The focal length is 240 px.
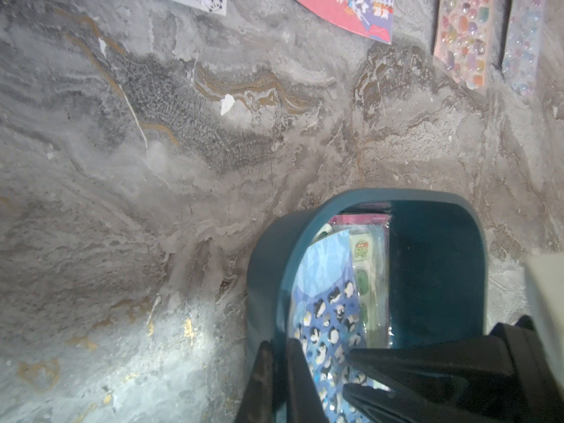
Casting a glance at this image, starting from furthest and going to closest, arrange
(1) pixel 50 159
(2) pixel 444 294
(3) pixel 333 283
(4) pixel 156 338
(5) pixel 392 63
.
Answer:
(5) pixel 392 63 > (2) pixel 444 294 > (3) pixel 333 283 > (4) pixel 156 338 > (1) pixel 50 159

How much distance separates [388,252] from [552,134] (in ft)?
1.390

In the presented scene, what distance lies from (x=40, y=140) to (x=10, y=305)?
69mm

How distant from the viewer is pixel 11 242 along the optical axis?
100 mm

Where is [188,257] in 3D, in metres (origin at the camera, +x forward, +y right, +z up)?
(0.134, -0.053, -0.025)

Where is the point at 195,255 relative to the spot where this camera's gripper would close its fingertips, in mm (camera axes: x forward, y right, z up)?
(41, -49, 29)

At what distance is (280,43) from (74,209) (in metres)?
0.147

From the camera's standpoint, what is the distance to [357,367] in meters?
0.156

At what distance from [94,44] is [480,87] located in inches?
14.08

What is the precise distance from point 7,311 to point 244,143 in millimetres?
132

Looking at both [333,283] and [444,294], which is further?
[444,294]

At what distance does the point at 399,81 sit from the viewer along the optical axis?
0.693ft

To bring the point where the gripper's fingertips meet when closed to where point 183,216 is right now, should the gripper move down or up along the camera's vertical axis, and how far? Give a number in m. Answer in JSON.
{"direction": "up", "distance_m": 0.050}

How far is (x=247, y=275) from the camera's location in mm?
148

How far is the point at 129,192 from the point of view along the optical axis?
4.72 inches

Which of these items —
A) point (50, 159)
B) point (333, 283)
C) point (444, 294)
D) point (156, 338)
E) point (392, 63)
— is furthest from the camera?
point (392, 63)

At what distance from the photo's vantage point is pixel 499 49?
0.960 ft

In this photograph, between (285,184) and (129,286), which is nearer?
(129,286)

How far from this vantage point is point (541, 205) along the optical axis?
1.224 ft

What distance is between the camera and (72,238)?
11.0cm

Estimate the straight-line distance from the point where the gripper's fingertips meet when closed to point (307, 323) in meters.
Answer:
0.053

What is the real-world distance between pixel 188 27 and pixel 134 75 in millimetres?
39

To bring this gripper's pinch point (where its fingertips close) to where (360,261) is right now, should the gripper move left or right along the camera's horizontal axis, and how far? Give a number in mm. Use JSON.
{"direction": "right", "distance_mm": 57}

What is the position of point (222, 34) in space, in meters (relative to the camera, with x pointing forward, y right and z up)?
(0.139, -0.035, 0.096)

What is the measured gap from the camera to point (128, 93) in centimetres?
11.9

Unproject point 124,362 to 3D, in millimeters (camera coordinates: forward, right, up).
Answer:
(120, -82, -73)

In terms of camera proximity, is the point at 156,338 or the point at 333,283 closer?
the point at 156,338
